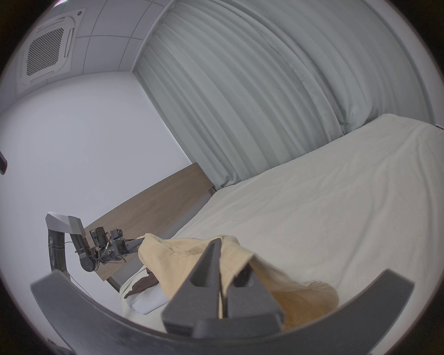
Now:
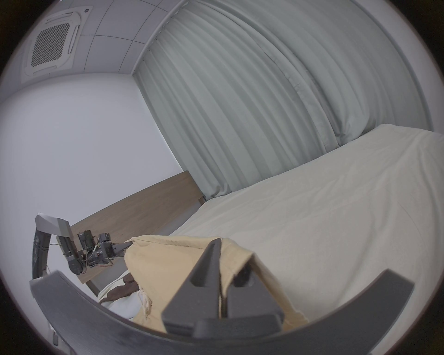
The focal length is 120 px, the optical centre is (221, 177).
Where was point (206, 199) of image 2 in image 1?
[216, 189]
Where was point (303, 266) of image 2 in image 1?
[316, 240]
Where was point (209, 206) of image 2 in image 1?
[219, 196]
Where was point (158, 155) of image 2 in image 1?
[167, 149]
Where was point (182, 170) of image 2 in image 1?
[191, 162]
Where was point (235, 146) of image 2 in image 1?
[243, 137]
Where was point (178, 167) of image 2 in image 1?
[187, 159]
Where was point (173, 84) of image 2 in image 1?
[176, 77]
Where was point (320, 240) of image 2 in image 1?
[328, 219]
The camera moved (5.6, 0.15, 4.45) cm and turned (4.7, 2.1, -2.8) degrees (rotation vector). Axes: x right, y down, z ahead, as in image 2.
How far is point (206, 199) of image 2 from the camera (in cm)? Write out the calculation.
Same point in image 1: (216, 189)
Lens distortion: small
With the camera's turn undone = (216, 189) rotated by (-4.7, -2.1, 2.8) degrees = (211, 199)
Disparity in x = 211 - 206 = 5 px, too small to triangulate
Depth ≈ 149.7 cm
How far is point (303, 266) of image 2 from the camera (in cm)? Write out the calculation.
Same point in image 1: (316, 240)
Lens distortion: too large to triangulate
Depth ≈ 20.5 cm
